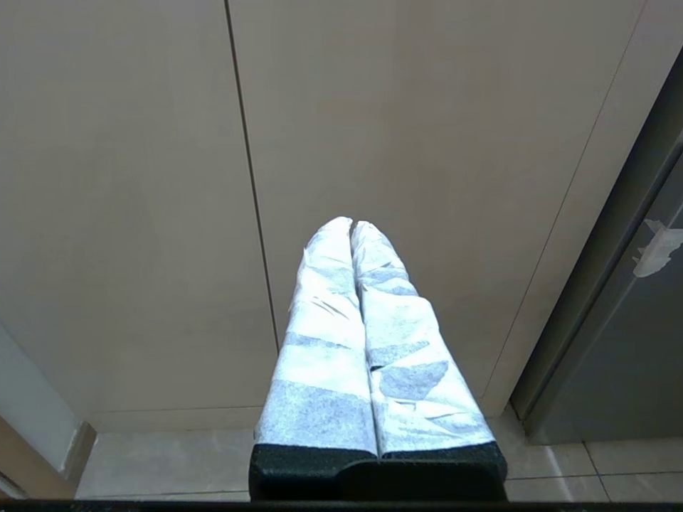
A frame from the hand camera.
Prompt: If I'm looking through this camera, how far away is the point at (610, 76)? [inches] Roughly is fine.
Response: Maybe 23 inches.

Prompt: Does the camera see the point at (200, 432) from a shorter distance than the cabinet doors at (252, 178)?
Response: no

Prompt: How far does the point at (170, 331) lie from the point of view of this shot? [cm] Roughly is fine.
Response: Depth: 82 centimetres.

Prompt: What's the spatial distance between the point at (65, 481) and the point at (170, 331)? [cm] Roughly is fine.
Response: I get 43 centimetres.

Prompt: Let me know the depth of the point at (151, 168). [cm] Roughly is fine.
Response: 59 centimetres or so.

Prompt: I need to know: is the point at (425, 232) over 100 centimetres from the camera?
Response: no

